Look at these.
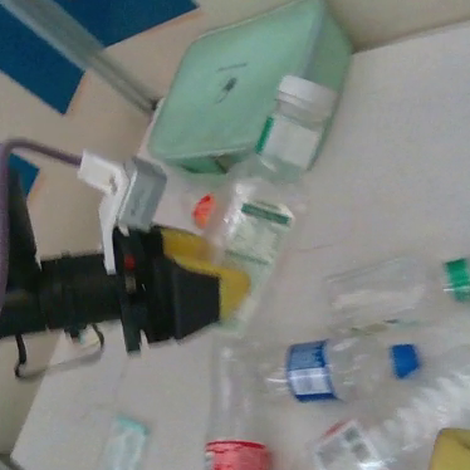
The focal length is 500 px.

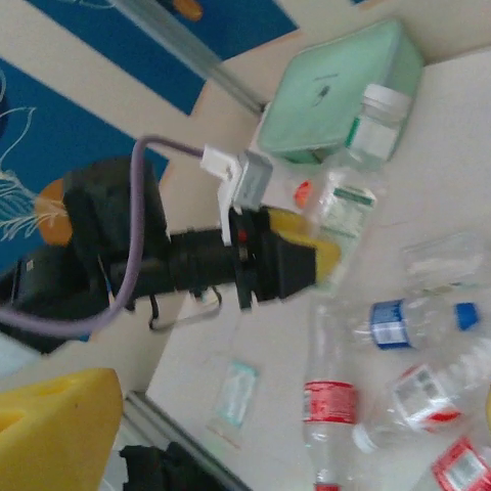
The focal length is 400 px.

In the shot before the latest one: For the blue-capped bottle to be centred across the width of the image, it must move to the left.
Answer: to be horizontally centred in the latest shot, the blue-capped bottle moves left.
